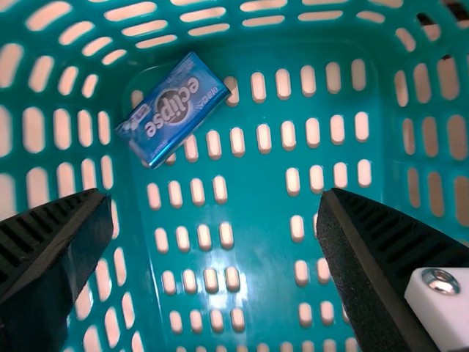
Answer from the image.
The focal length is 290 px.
### Sharing only one half of the picture, left or right, which half would mostly show the basket near [349, 88]? Format: JSON
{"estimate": "right"}

### If the image were rotated 180 degrees, which side would the basket near [349, 88] be on, right or left? Format: JSON
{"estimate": "left"}

